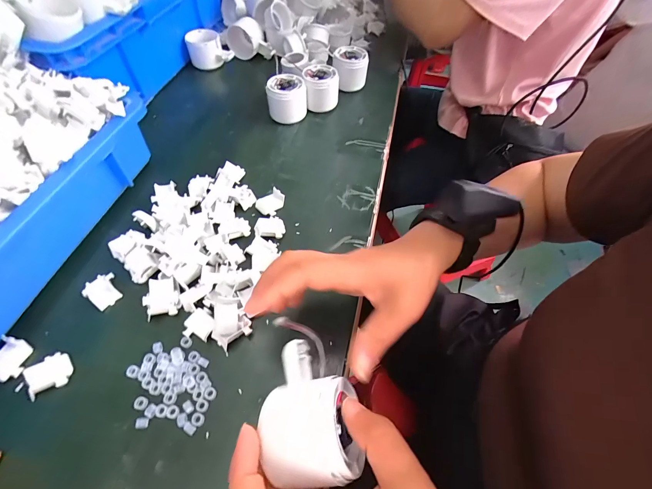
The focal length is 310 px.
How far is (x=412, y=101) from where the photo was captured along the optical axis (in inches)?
31.15

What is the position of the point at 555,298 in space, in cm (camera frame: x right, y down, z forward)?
(18.7, 4.4, 25.0)

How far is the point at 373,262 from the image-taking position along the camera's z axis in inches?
8.98

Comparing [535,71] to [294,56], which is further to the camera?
[535,71]

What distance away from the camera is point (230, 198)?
0.37 metres

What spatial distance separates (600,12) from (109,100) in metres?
0.74

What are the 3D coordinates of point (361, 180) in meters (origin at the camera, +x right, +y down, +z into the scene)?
(0.048, -0.086, 0.412)

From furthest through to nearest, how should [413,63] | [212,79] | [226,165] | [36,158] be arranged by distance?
[413,63] → [212,79] → [226,165] → [36,158]

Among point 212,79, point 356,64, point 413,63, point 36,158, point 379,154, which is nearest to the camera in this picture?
point 36,158

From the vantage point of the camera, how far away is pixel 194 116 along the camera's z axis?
1.625 ft

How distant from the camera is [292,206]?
37.7cm

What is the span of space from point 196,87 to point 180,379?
0.50 m

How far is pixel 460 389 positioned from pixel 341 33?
62.3 centimetres

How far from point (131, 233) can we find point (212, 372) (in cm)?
18.1

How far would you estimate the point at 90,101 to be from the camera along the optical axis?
324mm

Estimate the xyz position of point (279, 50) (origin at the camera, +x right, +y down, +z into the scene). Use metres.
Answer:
(-0.089, -0.370, 0.587)

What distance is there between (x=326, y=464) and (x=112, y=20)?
537 millimetres

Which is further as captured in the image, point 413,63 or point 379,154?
point 413,63

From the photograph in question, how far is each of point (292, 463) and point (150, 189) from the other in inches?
13.48

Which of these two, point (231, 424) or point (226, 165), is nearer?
point (231, 424)

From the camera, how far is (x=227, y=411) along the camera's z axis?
0.26 metres

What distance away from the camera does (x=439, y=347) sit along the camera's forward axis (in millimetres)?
433

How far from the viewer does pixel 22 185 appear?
0.28 metres
